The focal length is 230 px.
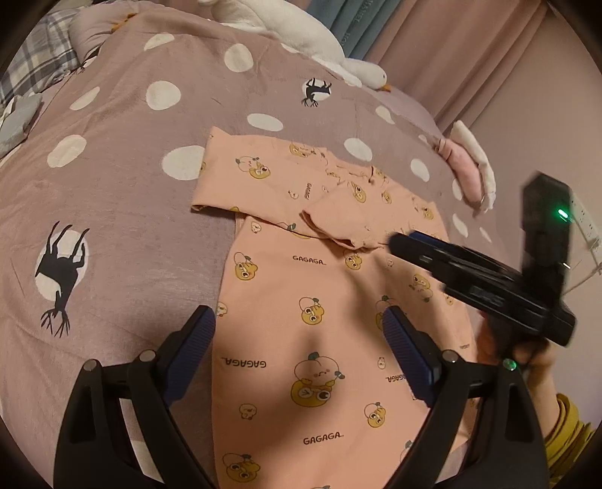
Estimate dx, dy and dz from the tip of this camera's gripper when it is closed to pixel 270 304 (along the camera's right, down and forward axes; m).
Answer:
(-0.025, 0.013, 0.051)

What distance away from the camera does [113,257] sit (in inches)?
5.80

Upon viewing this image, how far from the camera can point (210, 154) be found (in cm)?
25.4

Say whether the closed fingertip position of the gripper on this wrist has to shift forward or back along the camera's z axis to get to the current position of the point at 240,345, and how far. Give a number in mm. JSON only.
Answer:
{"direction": "forward", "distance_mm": 23}

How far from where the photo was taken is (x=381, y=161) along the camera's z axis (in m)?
0.458

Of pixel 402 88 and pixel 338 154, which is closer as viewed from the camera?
pixel 338 154

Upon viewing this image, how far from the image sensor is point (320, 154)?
0.367 m

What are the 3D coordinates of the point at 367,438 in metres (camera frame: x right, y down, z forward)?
(0.055, 0.163, 0.139)

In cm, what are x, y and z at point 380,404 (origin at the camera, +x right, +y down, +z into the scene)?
(7.1, 14.3, 16.3)

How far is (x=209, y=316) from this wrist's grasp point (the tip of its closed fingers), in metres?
0.053

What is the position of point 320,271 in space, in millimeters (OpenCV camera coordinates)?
(18, 25, 223)

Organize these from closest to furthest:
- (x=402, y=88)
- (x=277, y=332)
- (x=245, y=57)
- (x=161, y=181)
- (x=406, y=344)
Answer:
(x=406, y=344), (x=277, y=332), (x=161, y=181), (x=245, y=57), (x=402, y=88)

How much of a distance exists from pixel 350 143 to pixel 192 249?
1.287 feet

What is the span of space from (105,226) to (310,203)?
227mm

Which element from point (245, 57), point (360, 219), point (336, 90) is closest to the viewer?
point (360, 219)

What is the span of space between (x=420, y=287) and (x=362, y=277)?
10.1 centimetres

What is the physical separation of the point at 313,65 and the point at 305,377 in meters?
0.633

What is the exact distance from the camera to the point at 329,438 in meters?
0.132

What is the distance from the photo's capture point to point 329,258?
0.238 meters

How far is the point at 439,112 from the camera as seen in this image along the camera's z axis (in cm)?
112.4

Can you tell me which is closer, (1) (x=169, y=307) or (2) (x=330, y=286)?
(1) (x=169, y=307)

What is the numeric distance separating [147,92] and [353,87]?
0.506 m

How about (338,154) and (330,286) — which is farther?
(338,154)

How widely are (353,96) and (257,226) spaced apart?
0.470m

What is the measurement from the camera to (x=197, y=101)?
318 mm

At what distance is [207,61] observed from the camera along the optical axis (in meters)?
0.317

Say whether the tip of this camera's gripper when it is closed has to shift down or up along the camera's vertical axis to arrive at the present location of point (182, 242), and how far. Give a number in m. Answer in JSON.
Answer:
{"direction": "up", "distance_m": 0.037}
